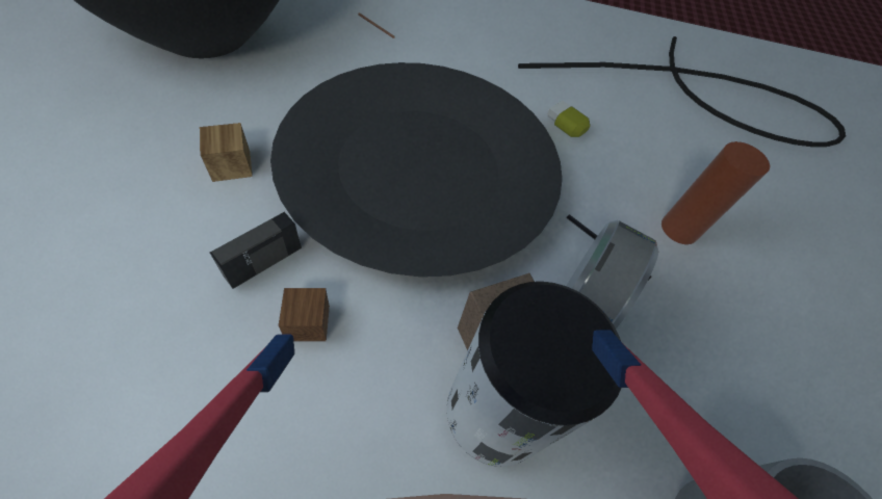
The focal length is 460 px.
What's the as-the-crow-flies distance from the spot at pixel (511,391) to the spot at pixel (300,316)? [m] 0.160m
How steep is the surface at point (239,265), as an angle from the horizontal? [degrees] 90°
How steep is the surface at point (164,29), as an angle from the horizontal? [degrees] 58°
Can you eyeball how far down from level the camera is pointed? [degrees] 56°
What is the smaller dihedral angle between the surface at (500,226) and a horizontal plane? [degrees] 19°
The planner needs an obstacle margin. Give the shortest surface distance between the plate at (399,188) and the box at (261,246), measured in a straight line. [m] 0.004m
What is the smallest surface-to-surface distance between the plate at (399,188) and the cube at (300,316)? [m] 0.029m
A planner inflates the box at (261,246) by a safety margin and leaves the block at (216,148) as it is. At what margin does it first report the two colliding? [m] 0.072m
